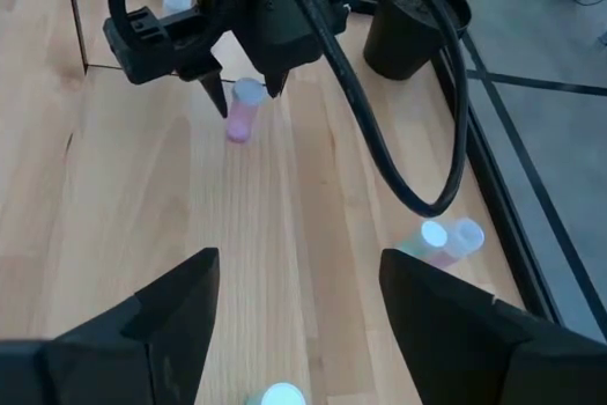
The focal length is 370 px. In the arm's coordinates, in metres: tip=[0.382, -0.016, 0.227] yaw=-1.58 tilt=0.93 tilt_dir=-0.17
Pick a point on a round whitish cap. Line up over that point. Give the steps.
Round whitish cap: pixel (249, 91)
Where the gripper would land: (224, 366)
Offset right in the image ≈ 0.001 m
Offset up in the image ≈ 0.207 m
Image right, in the arm's axes = (cos(yaw), sin(yaw)) = (cos(-1.58), sin(-1.58)) = (-0.009, -1.000)
Image up, in the arm's axes = (-sin(yaw), cos(yaw)) = (1.000, -0.009)
Move = offset right × image right + offset up × image up = 0.001 × (-0.009, -1.000) + 0.207 × (1.000, -0.009) = (0.207, -0.003) m
Target = tip + move = (0.382, -0.016) + (0.207, -0.003) = (0.589, -0.019) m
Length of the move = √(0.207² + (-0.003)²) = 0.207 m
Lined up already (within 0.02 m)? 0.207 ≥ 0.02, so no
